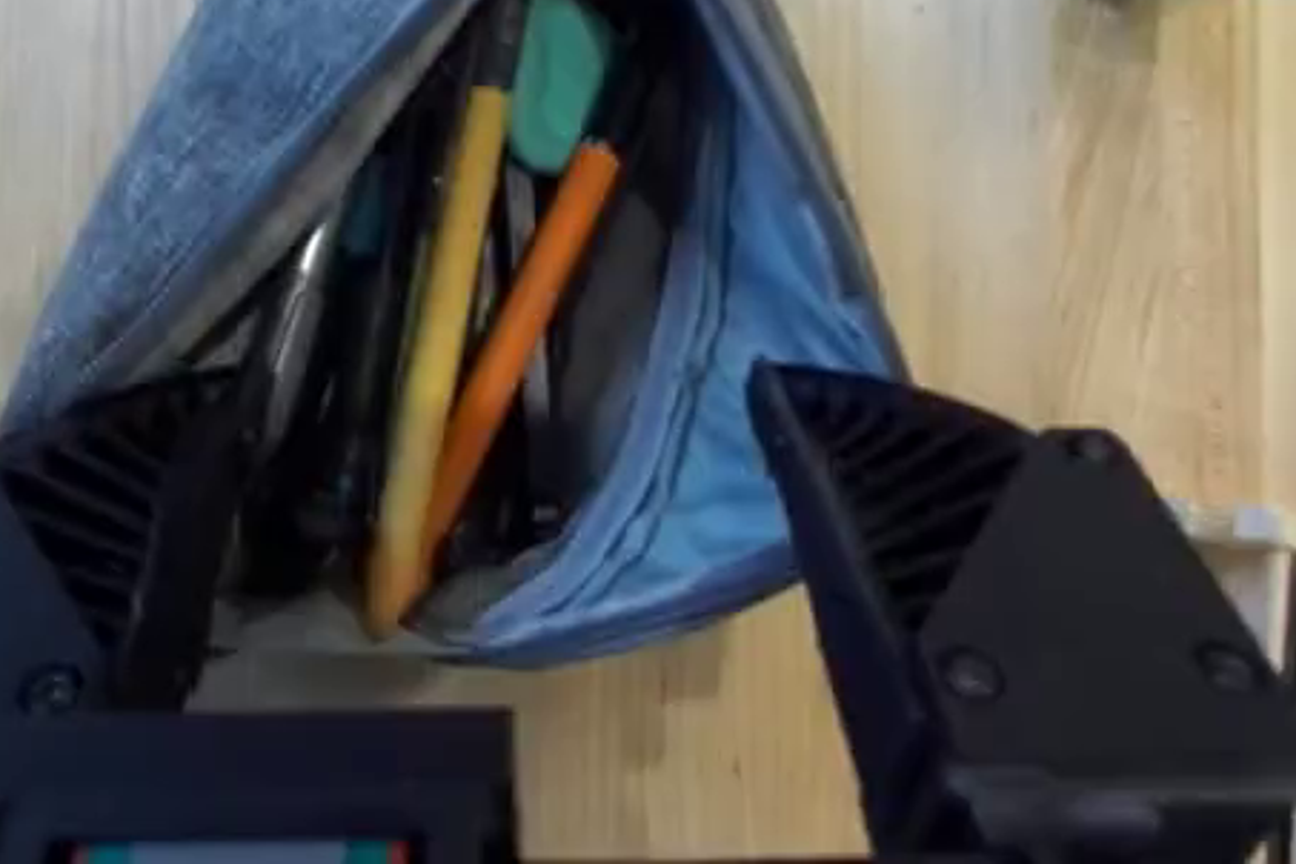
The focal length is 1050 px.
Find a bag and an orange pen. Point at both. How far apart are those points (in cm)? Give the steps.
Bag: at (607, 593), depth ~ 22.4 cm
Orange pen: at (593, 167), depth ~ 22.1 cm
Gap across the image ~ 9.1 cm
Depth gap = 22.4 - 22.1 = 0.3 cm
Distance = sqrt(gap across the image**2 + depth gap**2) = sqrt(9.1**2 + 0.3**2) = 9.1 cm
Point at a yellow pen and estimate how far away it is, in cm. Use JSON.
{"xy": [396, 562], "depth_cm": 22.1}
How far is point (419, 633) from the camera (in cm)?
22.5
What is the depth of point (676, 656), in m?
0.273
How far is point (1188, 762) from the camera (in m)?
0.099
